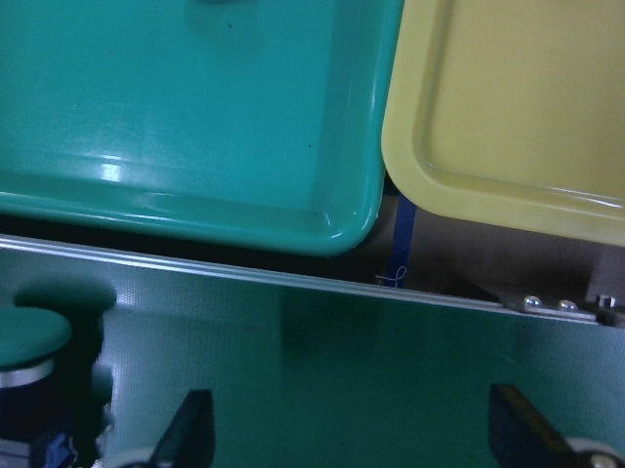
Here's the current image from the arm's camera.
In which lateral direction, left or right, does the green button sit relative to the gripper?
left
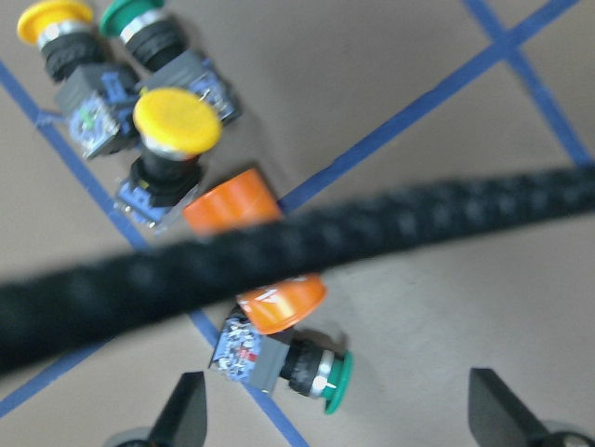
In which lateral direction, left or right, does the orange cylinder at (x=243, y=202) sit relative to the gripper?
left
